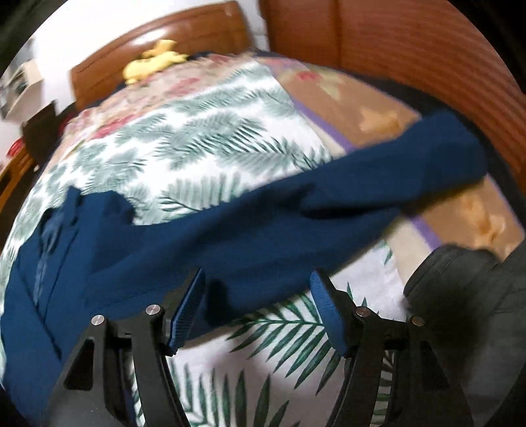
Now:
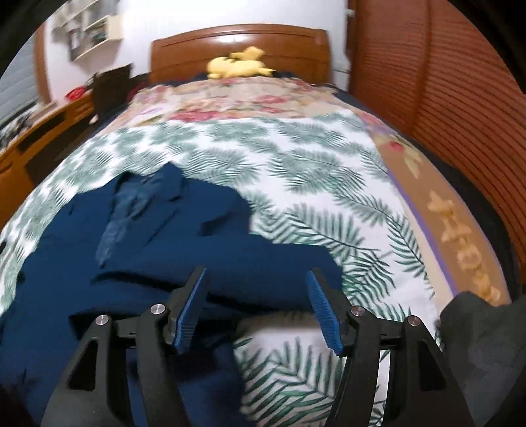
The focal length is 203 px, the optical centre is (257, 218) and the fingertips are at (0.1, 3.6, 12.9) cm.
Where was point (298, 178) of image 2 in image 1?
[180, 152]
